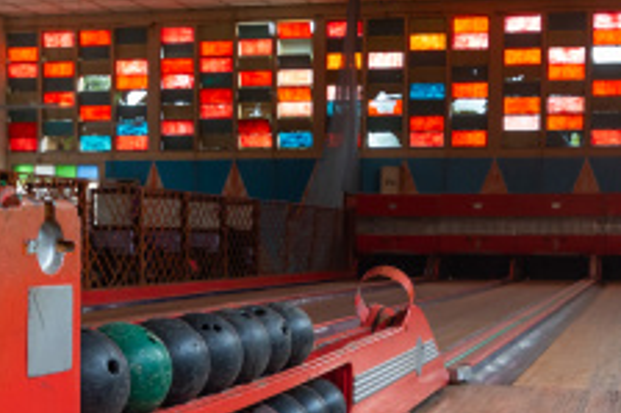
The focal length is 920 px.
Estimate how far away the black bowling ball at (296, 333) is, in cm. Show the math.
Opposite edges: (283, 302), (300, 364)
Real size ≈ 19.7 cm
Size in the image = √((300 − 283)² + (364 − 302)²) = 64 px
Depth = focal length × real size ÷ size in the image = 920 × 19.7 ÷ 64 = 283.2 cm
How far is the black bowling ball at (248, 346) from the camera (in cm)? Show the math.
Opposite edges: (237, 309), (256, 379)
Real size ≈ 19.2 cm
Size in the image = √((256 − 237)² + (379 − 309)²) = 73 px
Depth = focal length × real size ÷ size in the image = 920 × 19.2 ÷ 73 = 242.0 cm
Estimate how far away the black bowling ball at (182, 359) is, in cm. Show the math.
Opposite edges: (164, 318), (185, 402)
Real size ≈ 19.9 cm
Size in the image = √((185 − 164)² + (402 − 318)²) = 87 px
Depth = focal length × real size ÷ size in the image = 920 × 19.9 ÷ 87 = 210.4 cm
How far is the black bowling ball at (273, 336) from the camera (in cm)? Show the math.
Opposite edges: (257, 305), (283, 370)
Real size ≈ 20.0 cm
Size in the image = √((283 − 257)² + (370 − 305)²) = 70 px
Depth = focal length × real size ÷ size in the image = 920 × 20.0 ÷ 70 = 262.9 cm
